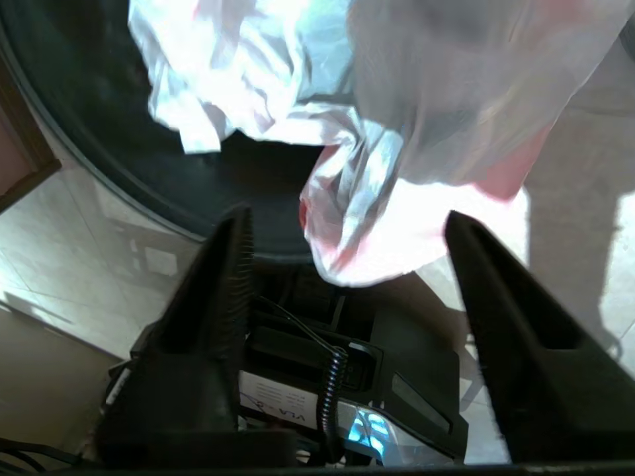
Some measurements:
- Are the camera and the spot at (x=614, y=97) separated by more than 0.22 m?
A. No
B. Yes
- B.
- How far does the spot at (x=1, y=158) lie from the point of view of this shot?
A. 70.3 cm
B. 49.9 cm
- A.
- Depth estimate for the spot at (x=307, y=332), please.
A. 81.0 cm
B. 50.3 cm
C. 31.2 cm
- B.
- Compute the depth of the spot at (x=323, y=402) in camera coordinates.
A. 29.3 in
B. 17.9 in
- B.
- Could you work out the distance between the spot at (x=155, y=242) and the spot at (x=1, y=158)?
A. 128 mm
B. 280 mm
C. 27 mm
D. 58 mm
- B.
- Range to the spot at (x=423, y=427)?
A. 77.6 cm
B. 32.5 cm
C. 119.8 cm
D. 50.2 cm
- D.
